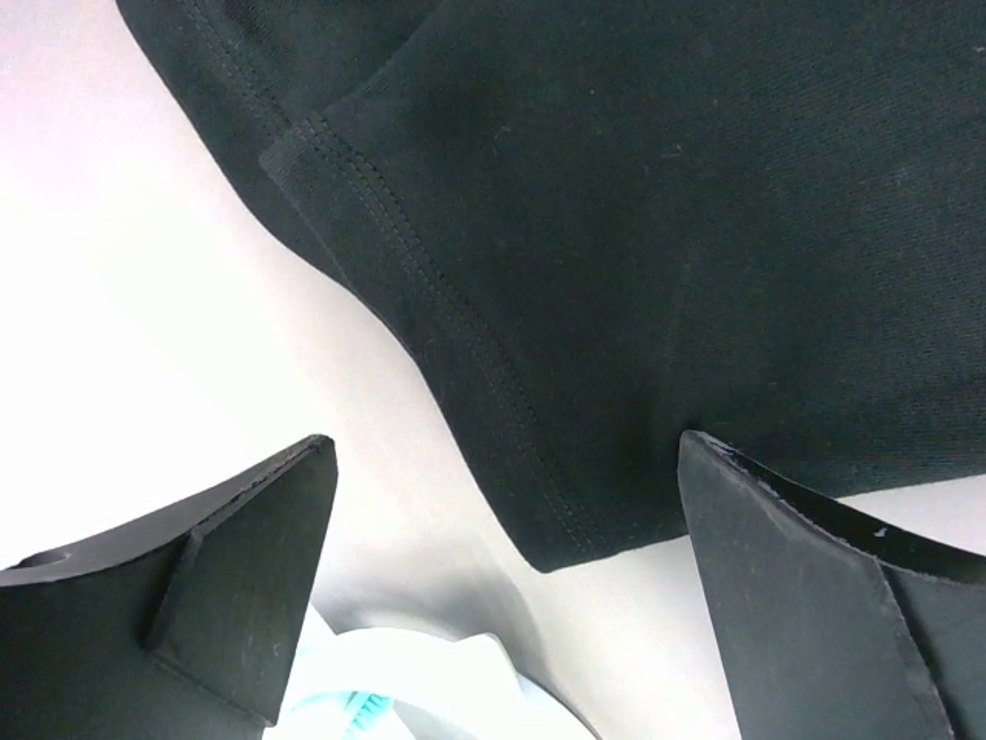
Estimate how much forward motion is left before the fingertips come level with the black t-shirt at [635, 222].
29 mm
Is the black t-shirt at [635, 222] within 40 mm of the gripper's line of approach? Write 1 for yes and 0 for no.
0
